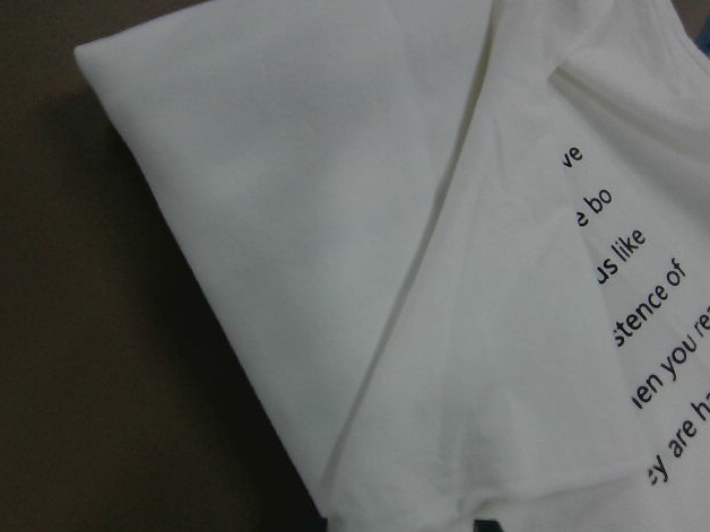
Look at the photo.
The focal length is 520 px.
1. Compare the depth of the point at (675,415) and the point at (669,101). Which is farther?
point at (669,101)
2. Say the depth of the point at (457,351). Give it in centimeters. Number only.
18.1
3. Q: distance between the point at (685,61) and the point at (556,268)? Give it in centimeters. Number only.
14.8
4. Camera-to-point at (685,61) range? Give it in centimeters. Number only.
26.4
